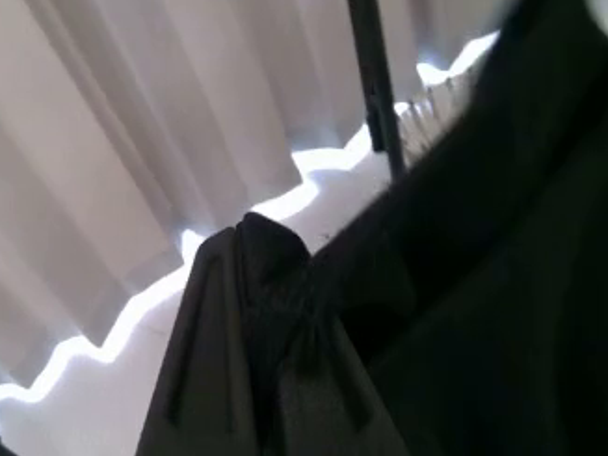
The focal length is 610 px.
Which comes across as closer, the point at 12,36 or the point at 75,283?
the point at 12,36

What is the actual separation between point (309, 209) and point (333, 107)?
244 millimetres

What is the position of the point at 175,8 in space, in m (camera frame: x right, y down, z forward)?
(-0.229, -0.389, 1.071)

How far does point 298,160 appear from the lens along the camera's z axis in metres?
1.431

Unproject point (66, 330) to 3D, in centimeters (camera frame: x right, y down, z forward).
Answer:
(-50.7, 21.7, 122.8)

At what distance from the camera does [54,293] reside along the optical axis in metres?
1.166

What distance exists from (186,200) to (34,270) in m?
0.355

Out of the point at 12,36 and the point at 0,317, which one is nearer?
the point at 12,36

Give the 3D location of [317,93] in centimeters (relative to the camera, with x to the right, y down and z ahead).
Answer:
(2.1, -29.3, 137.8)

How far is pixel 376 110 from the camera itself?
92.8 cm

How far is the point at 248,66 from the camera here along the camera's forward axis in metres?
1.219

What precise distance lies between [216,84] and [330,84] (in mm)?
305

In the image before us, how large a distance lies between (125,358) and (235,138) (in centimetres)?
54.8

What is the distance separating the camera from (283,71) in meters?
1.285

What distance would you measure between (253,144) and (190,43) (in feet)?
0.894

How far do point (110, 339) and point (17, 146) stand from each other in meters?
0.516

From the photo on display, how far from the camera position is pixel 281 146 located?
136.7 centimetres

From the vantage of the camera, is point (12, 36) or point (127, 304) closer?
point (12, 36)

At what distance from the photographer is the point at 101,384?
129.6 cm

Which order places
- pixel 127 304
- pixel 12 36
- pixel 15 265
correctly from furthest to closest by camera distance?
pixel 127 304 → pixel 15 265 → pixel 12 36

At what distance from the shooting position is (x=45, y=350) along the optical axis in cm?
124.3

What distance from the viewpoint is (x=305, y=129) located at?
1392 millimetres

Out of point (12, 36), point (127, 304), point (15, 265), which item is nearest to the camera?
point (12, 36)
